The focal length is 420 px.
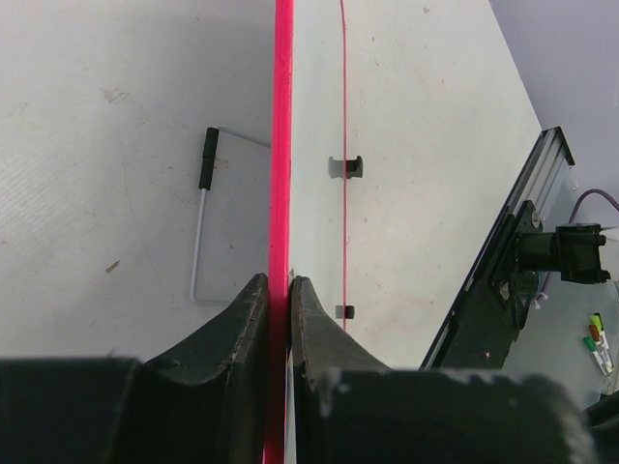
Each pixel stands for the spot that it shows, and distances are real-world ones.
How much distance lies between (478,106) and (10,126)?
0.609 meters

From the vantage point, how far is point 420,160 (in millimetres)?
551

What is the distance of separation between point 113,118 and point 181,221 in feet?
0.308

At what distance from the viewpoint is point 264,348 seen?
105 millimetres

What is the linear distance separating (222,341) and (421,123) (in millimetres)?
527

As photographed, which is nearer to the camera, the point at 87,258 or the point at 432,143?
the point at 87,258

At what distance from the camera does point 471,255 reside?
61.4 centimetres

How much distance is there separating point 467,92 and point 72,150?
55.3 centimetres

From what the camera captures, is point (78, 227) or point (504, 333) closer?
point (78, 227)

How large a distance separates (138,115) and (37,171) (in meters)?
0.086

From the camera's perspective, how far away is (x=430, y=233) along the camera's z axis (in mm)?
555

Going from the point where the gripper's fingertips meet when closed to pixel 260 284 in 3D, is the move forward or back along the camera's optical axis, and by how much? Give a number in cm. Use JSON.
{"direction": "back", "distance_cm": 2.0}

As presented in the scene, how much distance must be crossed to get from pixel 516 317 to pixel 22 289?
2.192 ft

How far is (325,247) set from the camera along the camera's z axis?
1.418 feet

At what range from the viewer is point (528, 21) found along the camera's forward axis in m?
0.726

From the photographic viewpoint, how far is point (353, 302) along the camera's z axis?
1.509 ft

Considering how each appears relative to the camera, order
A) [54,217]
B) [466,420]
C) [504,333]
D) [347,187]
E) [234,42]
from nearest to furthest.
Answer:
[466,420]
[54,217]
[234,42]
[347,187]
[504,333]

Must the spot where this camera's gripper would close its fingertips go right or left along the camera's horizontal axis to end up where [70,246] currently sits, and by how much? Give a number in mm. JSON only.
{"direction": "left", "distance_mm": 159}

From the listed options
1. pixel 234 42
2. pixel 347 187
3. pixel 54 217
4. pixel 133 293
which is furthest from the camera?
pixel 347 187

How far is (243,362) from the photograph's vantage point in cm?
7.3

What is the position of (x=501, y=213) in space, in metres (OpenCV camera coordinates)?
(0.308, -0.030, 0.681)

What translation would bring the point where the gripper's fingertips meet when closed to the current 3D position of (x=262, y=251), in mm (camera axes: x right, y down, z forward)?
(-34, 0, 240)

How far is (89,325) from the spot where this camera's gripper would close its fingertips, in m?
0.212

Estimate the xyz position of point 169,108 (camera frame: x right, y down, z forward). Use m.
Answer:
(-0.115, -0.101, 0.341)

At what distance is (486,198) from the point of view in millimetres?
652

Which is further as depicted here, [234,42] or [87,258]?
[234,42]

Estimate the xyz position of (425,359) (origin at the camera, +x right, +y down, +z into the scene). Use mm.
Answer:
(146, 162, 533)
